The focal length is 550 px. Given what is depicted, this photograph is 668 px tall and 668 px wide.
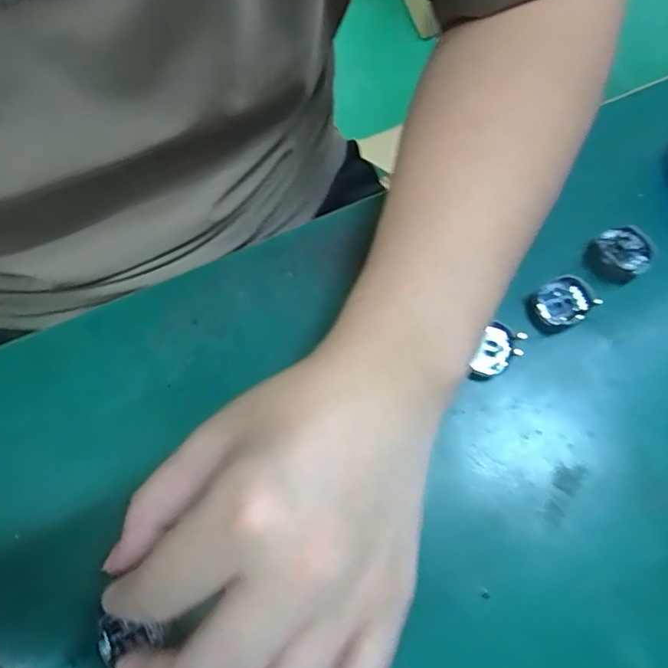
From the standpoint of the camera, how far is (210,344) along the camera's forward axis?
0.906 ft

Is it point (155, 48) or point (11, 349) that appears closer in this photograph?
point (155, 48)

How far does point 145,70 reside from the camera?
220 millimetres

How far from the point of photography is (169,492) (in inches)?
8.20

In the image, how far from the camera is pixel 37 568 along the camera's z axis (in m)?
0.240

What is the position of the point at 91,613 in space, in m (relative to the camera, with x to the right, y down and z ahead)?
(-0.106, 0.122, 0.240)

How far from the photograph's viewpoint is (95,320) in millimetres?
266

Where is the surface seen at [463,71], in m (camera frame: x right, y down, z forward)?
(0.062, -0.125, 0.259)

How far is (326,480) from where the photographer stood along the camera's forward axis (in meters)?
0.177

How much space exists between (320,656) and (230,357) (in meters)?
0.143

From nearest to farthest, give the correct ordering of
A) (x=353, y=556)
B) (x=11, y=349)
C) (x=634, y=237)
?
(x=353, y=556), (x=11, y=349), (x=634, y=237)

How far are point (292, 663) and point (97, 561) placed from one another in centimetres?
12.2

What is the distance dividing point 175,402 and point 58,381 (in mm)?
55

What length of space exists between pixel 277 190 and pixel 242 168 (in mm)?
46

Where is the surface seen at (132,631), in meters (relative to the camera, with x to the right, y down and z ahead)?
(-0.082, 0.121, 0.224)

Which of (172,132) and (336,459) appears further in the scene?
(172,132)

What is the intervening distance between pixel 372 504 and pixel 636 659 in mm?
161

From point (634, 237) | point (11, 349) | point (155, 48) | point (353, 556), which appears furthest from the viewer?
point (634, 237)

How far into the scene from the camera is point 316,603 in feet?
0.551

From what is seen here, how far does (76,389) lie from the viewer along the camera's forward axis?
259 mm

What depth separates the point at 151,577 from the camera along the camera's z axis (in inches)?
6.77

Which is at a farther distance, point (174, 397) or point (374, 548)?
point (174, 397)

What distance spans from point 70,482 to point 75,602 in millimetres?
51
